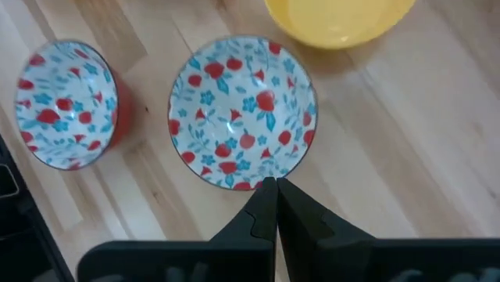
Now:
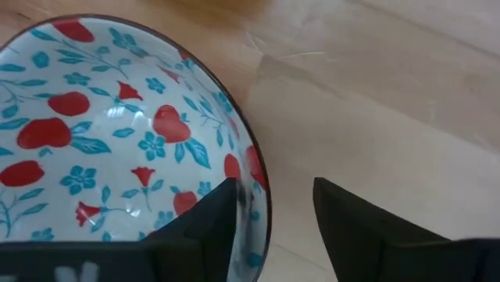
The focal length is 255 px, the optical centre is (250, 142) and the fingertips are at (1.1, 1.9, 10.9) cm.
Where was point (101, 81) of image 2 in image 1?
[254, 64]
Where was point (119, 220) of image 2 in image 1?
[210, 128]
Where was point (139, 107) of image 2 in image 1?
[257, 84]
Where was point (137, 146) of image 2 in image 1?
[242, 100]
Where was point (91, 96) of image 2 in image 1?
[243, 66]
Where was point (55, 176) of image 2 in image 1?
[201, 90]
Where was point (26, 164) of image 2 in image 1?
[198, 77]
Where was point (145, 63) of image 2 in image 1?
[282, 72]
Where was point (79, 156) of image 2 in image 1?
[214, 87]
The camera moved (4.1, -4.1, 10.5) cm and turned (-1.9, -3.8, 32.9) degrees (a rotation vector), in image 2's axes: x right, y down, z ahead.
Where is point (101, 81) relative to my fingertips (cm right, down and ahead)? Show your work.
Same point in image 1: (254, 64)
Lens distortion: small
With the camera's turn undone = (254, 64) rotated by (1.9, 3.8, -32.9) degrees = (224, 61)
Shift in x = 224 - 101 = 123 px
Pixels from centre = 224 - 250 = -26 px
Depth = (focal length × move right - pixels from centre × move ahead) / shift = (255 × 4.1 - (-26) × 10.5) / 123 = (1045.5 - (-273)) / 123 = 1318.5 / 123 = 10.7 cm
Right of the camera = (x - centre x) × depth / focal length = (101 - 250) × 10.7 / 255 = -6.3 cm
Down from the camera = (y - centre y) × depth / focal length = (81 - 142) × 10.7 / 255 = -2.6 cm
Offset = (right, down, depth) - fingertips = (-6.3, -2.6, 10.7) - (1.1, 1.9, 10.9) = (-7.4, -4.5, -0.2) cm
Between the fingers? no
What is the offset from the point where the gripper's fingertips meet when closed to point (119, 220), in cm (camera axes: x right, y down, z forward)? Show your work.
Same point in image 1: (210, 128)
Lens distortion: small
With the camera's turn undone = (210, 128) rotated by (1.9, 3.8, -32.9) degrees = (223, 139)
Shift in x = 223 - 119 = 104 px
Pixels from centre = 223 - 250 = -27 px
Depth = (focal length × move right - pixels from centre × move ahead) / shift = (255 × 4.1 - (-27) × 10.5) / 104 = (1045.5 - (-283.5)) / 104 = 1329 / 104 = 12.8 cm
Right of the camera = (x - centre x) × depth / focal length = (119 - 250) × 12.8 / 255 = -6.6 cm
Down from the camera = (y - centre y) × depth / focal length = (220 - 142) × 12.8 / 255 = 3.9 cm
Offset = (right, down, depth) - fingertips = (-6.6, 3.9, 12.8) - (1.1, 1.9, 10.9) = (-7.7, 2.0, 1.9) cm
Between the fingers? no
